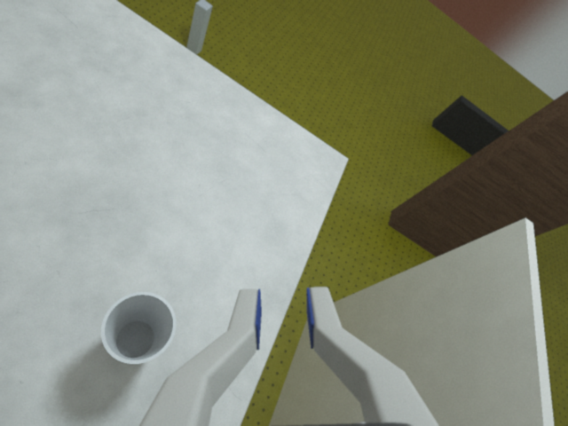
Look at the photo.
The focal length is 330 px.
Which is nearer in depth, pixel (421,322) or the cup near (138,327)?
cup near (138,327)
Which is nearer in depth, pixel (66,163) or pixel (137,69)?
pixel (66,163)
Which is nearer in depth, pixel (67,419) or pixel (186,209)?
pixel (67,419)
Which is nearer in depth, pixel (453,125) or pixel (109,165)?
pixel (109,165)
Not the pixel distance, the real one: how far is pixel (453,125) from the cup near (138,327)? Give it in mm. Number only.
2618
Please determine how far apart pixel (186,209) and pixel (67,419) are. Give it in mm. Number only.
279
